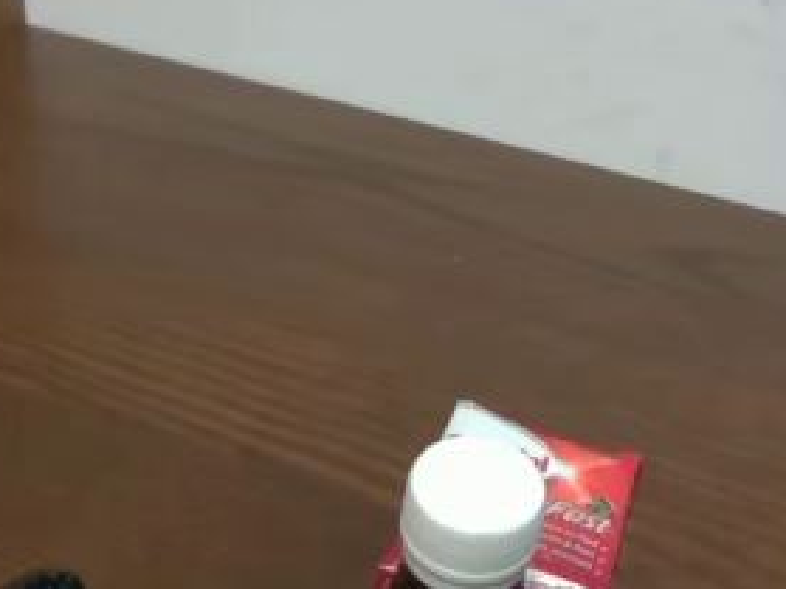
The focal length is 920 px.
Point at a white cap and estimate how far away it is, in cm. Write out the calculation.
Location: (471, 517)
Edge pixels: (403, 504), (538, 531)
Span in pixels = sqrt((538 - 403)**2 + (531 - 504)**2) = 138 px
Physical span ~ 2.8 cm
Depth = focal length * physical span / span in pixels = 920 * 2.8 / 138 = 18.7 cm
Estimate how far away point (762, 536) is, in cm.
35.3
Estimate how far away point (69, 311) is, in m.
0.410
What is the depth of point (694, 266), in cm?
53.2
